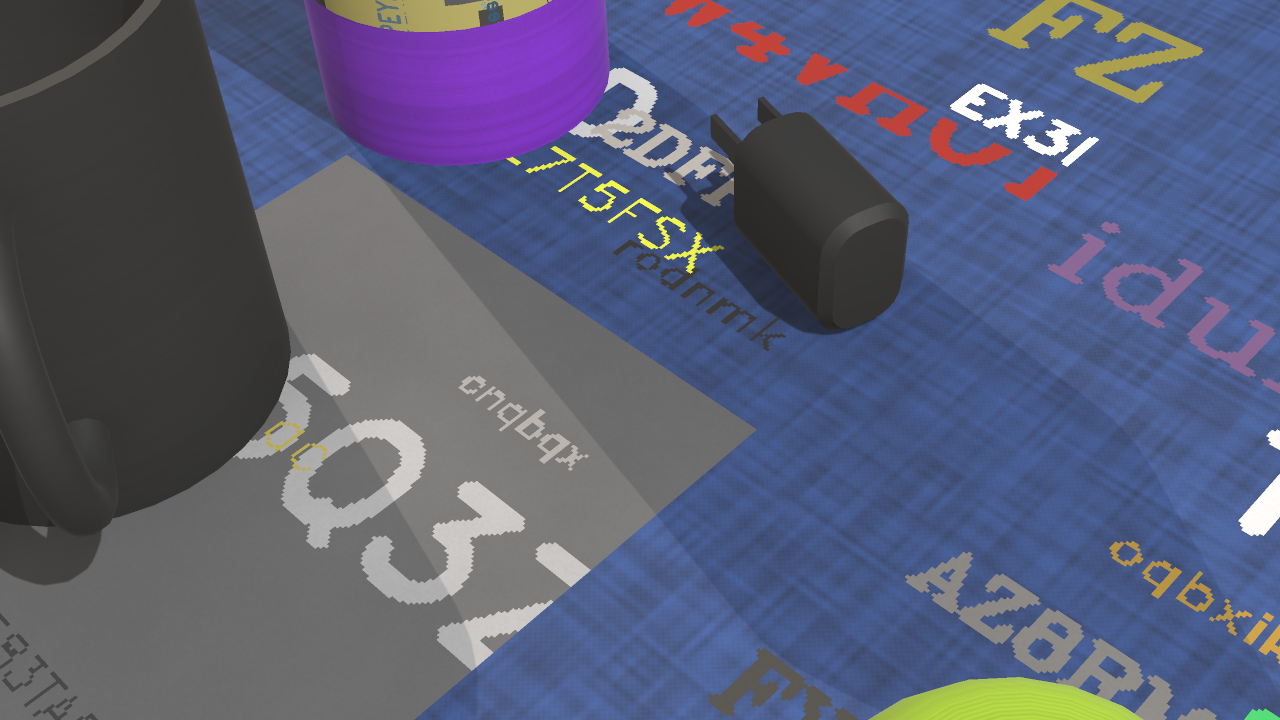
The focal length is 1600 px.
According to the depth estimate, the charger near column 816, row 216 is 33.5 cm from the camera.
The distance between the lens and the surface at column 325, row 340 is 35.9 cm.
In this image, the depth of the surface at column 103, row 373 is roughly 30.0 cm.
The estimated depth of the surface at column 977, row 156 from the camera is 39.4 cm.
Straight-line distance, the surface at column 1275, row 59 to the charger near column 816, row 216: 16.0 cm.
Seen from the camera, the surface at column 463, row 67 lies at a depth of 37.9 cm.
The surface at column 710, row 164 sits 39.6 cm from the camera.
